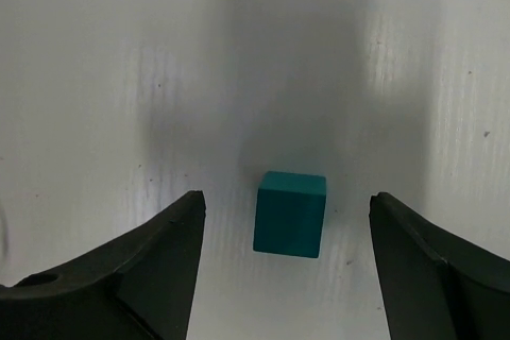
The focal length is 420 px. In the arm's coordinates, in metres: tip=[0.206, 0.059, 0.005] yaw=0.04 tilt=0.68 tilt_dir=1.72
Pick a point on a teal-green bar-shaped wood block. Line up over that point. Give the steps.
Teal-green bar-shaped wood block: pixel (291, 200)
Where the gripper would land: (285, 205)
Error right in the image ≈ 0.002 m
Error up in the image ≈ 0.002 m
Image right, in the arm's axes = (cos(yaw), sin(yaw)) = (cos(0.04), sin(0.04)) = (0.999, 0.040)
Image up, in the arm's axes = (-sin(yaw), cos(yaw)) = (-0.040, 0.999)
Move = error right · image right + error up · image up = 0.002 · (0.999, 0.040) + 0.002 · (-0.040, 0.999) = (0.002, 0.002) m
New position = tip + move = (0.206, 0.059) + (0.002, 0.002) = (0.208, 0.061) m
Length of the move = √(0.002² + 0.002²) = 0.003 m
Lined up before moving (within 0.02 m)? 0.003 < 0.02, so yes
